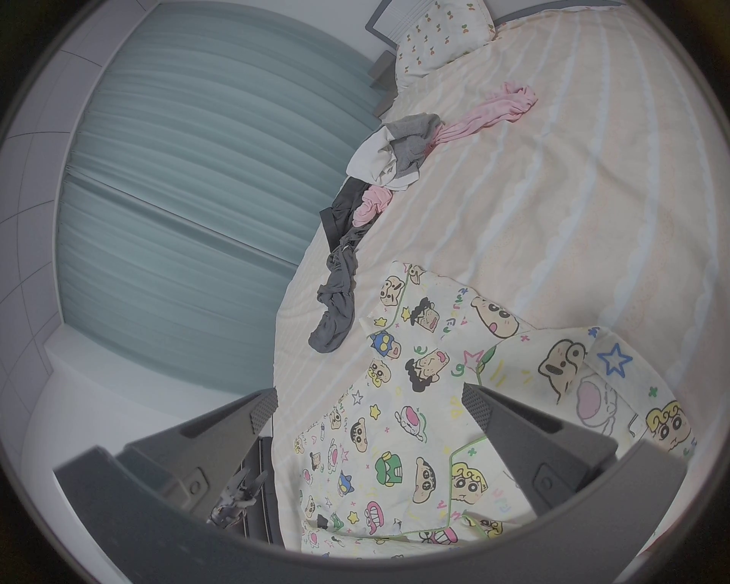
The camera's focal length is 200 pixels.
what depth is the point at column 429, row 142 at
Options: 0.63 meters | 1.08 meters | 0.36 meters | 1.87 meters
0.36 meters

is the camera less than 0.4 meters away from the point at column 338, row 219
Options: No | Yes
No

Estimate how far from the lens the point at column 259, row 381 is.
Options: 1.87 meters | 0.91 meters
1.87 meters

